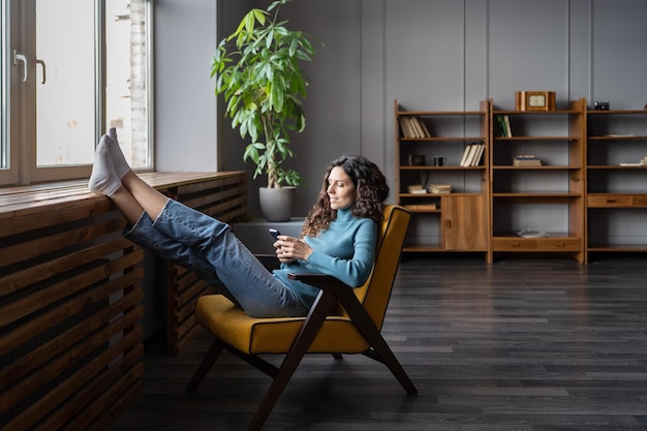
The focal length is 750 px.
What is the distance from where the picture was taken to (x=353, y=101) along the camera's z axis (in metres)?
7.86

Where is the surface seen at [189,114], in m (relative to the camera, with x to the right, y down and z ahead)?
(-1.01, -0.76, 5.64)

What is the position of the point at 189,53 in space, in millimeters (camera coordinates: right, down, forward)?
(-996, -1208, 5586)

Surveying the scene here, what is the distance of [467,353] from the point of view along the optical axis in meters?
3.92

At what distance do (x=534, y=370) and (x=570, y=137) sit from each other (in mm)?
4332

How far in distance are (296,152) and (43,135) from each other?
438 cm

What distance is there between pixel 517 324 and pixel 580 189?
3.21 meters

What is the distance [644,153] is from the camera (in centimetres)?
766

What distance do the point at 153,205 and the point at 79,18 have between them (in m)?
1.80

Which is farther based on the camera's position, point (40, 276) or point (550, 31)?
point (550, 31)

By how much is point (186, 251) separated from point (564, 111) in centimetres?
530

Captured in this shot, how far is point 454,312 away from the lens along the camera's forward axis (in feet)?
16.3

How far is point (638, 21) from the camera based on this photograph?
7.67 m

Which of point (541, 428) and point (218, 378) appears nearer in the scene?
point (541, 428)

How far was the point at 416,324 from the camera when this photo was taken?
4637 mm

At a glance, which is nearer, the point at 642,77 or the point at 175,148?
the point at 175,148

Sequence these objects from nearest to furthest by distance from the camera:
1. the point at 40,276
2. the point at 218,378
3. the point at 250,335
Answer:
the point at 40,276
the point at 250,335
the point at 218,378

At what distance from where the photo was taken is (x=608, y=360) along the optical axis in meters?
3.77

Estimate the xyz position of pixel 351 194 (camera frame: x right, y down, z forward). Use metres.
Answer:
(0.12, -0.09, 3.22)

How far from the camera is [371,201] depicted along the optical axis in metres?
3.17

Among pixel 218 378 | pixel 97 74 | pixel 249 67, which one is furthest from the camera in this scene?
pixel 249 67

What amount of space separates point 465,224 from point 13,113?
5.03 meters

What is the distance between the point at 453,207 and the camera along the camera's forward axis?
7.46m
